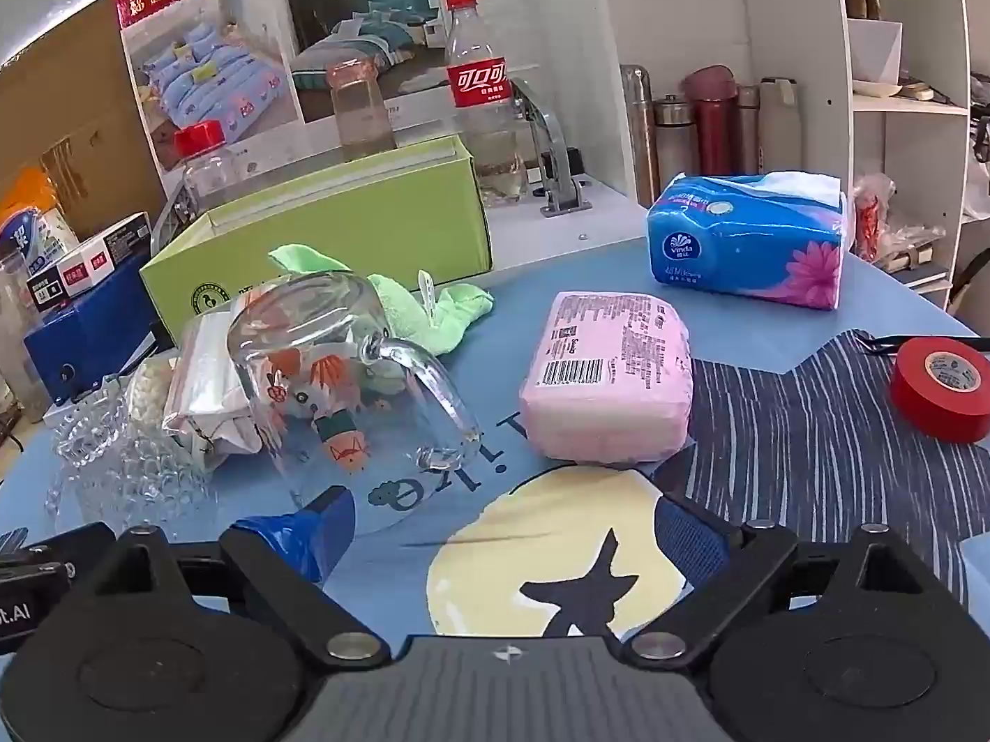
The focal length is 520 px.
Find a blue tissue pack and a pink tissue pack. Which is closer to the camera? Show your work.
Blue tissue pack: pixel (751, 240), depth ~ 28.9 cm
Pink tissue pack: pixel (608, 380), depth ~ 21.2 cm
Compare the depths: 21.2 < 28.9
Closer: pink tissue pack
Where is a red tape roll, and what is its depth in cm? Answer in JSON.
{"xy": [947, 387], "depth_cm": 18.8}
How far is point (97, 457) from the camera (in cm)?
18.7
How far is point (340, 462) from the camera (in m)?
0.20
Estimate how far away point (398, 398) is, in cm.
20.2
